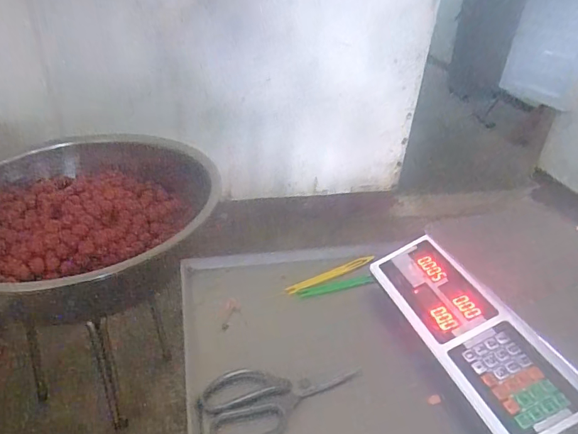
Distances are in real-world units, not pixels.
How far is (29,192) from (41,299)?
12.95 inches

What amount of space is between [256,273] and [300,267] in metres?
0.078

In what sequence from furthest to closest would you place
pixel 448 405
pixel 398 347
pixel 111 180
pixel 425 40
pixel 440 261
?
pixel 425 40 → pixel 111 180 → pixel 440 261 → pixel 398 347 → pixel 448 405

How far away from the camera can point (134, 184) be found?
122.7cm

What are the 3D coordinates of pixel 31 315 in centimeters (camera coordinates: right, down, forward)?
(-58.5, 22.4, 98.0)

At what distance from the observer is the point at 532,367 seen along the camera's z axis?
536 mm

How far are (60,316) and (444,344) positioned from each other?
0.842 meters

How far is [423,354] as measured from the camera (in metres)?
0.604

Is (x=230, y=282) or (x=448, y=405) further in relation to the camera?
(x=230, y=282)

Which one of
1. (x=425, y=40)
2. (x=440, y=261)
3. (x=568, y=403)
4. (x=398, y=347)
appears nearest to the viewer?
(x=568, y=403)

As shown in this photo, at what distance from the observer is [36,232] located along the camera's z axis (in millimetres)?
999

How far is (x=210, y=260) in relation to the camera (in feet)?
2.360

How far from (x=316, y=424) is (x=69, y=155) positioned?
1.037 metres

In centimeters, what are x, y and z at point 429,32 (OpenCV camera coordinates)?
(60.6, -80.0, 197.3)

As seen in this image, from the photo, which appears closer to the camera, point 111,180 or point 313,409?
point 313,409

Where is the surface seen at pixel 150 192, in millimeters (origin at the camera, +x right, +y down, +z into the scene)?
(-389, -68, 1227)

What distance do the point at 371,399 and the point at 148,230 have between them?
0.734 metres

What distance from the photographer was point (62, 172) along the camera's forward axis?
1.210 metres

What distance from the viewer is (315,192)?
2.196m

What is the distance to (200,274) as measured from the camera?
0.698 m

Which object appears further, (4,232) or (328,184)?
(328,184)

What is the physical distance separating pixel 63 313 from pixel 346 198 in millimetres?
1536

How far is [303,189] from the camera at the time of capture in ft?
7.083
